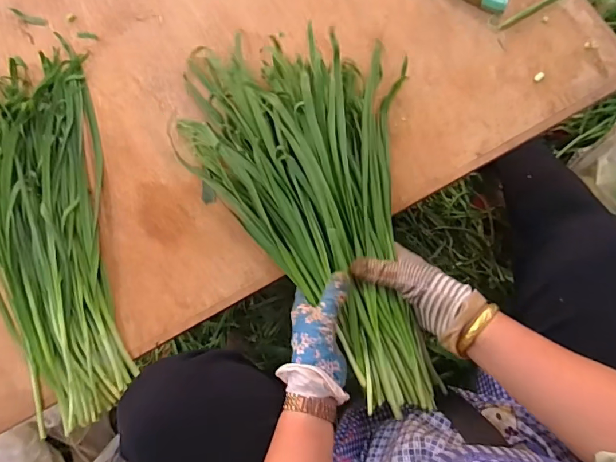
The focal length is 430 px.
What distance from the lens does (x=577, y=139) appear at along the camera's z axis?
2.818 feet

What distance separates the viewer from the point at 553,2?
0.53m

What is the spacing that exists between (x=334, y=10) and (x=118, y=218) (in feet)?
1.30

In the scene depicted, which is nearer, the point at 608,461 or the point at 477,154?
the point at 608,461

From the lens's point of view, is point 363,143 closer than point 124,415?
No

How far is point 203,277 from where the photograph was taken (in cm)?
52.8

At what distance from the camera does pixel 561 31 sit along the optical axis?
524mm

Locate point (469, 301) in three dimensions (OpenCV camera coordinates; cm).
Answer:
(15.3, 6.7, 40.8)

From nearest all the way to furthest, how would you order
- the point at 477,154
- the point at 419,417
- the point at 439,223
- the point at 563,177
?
the point at 419,417 → the point at 477,154 → the point at 563,177 → the point at 439,223

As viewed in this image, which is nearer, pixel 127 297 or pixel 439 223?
pixel 127 297

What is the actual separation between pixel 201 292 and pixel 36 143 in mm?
313

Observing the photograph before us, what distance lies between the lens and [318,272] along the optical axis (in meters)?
0.46

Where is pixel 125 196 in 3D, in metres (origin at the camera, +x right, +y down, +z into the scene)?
(-0.243, -0.045, 0.562)

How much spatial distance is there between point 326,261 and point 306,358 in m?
0.10

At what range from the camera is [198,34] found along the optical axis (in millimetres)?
592

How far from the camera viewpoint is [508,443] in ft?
1.30

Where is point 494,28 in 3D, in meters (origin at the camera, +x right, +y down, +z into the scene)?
(0.229, -0.249, 0.532)

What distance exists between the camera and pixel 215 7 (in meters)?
0.59

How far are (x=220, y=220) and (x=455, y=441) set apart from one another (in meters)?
0.35

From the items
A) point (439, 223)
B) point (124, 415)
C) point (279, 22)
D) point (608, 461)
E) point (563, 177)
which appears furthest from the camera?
point (439, 223)

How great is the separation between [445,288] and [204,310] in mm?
281

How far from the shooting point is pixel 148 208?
55.3 centimetres

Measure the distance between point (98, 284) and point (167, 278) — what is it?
84 millimetres
